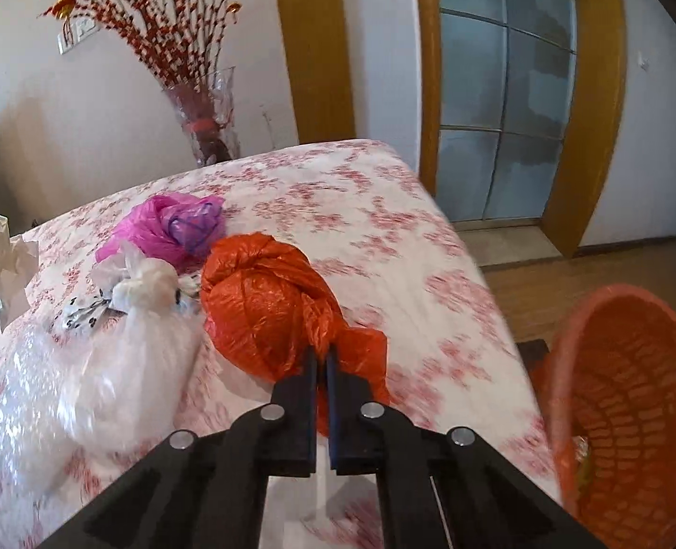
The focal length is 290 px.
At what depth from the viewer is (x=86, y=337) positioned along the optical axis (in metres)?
0.167

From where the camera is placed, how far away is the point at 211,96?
1.286 feet

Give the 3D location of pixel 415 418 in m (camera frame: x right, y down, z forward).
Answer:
(0.039, 0.070, 0.127)

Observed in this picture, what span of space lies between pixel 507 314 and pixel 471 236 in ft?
1.616

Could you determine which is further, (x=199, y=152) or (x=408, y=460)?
(x=199, y=152)

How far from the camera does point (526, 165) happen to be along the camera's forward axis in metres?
1.183

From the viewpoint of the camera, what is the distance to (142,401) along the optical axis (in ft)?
0.353

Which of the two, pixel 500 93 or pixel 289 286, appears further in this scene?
pixel 500 93

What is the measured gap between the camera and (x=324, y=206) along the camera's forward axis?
26.8 cm

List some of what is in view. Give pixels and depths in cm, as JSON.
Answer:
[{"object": "orange bag", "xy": [265, 305], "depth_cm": 11.9}]

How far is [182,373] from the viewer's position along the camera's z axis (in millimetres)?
138

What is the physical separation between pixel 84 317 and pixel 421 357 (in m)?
0.264

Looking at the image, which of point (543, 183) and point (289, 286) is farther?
point (543, 183)

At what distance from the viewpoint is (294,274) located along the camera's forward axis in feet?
0.442

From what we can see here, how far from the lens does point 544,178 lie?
123.4 cm

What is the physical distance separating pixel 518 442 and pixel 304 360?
0.387 ft

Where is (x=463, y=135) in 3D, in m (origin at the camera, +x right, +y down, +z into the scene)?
(0.549, -0.599, 1.078)

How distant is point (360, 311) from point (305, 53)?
70.8cm
